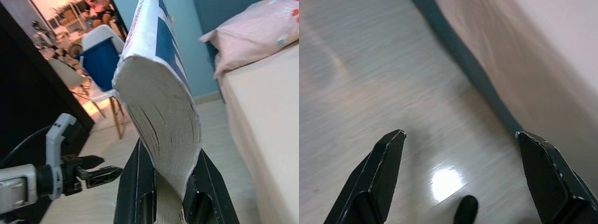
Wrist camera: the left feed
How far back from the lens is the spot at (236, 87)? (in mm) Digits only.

793

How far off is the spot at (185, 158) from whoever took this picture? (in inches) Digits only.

2.6

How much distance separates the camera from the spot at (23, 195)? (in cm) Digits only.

27.3

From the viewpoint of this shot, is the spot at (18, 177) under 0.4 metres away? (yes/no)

Yes.

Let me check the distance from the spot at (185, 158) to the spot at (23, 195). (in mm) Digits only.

303

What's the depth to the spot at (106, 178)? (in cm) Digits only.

33.2

